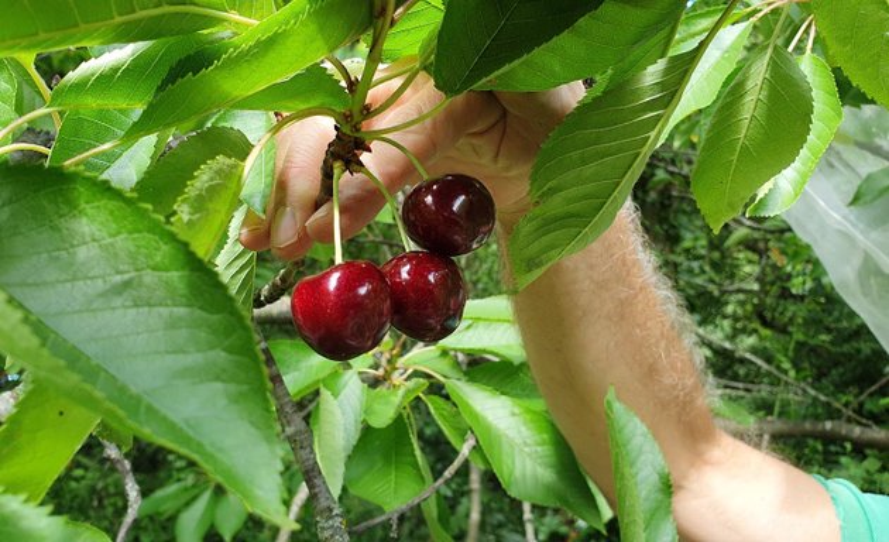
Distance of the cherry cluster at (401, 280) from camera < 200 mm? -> no
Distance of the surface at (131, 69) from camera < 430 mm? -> yes
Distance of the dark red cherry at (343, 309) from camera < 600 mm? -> yes
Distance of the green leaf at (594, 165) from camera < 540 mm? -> yes
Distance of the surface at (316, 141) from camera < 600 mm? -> yes
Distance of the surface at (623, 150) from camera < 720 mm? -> yes
